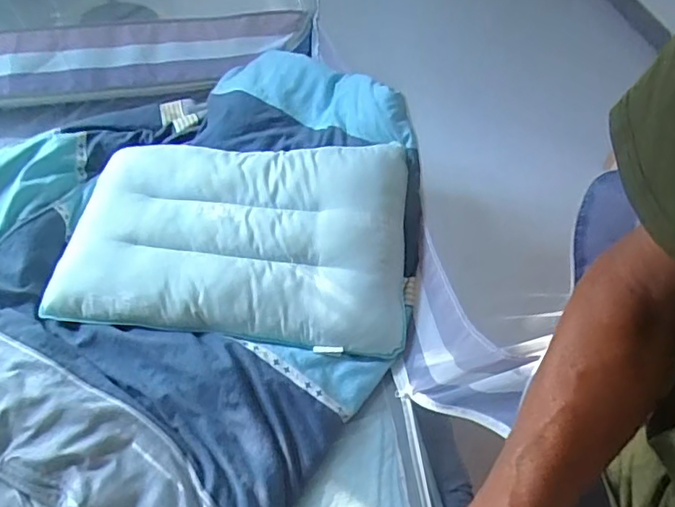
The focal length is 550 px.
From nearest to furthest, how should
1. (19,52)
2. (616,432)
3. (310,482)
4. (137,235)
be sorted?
(616,432) < (310,482) < (137,235) < (19,52)

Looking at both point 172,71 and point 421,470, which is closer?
point 421,470

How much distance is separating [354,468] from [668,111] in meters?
0.694

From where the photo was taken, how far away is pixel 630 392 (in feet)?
1.196

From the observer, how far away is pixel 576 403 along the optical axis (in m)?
0.358

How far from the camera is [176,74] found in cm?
127.3

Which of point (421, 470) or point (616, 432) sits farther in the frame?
point (421, 470)

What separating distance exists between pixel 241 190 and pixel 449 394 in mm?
472

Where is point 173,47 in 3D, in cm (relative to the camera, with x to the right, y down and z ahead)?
(-35.7, -44.9, 120.7)

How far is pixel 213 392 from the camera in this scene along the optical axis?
83.8 centimetres

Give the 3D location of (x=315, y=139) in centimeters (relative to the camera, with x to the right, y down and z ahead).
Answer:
(-4.2, -21.1, 102.4)

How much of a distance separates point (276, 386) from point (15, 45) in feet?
3.076

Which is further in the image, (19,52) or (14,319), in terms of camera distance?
(19,52)

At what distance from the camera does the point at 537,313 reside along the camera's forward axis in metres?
0.657

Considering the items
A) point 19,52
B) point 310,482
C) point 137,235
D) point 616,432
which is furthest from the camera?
point 19,52

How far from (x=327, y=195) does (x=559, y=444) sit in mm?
604

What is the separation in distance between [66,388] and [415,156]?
0.654m

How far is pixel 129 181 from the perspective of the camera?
3.133 ft

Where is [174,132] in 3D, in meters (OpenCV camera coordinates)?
(-0.321, -0.239, 1.092)

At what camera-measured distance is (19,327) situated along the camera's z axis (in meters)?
0.851

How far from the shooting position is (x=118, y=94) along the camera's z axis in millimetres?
1293

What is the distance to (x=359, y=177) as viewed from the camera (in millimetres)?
883

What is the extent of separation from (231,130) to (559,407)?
826 mm
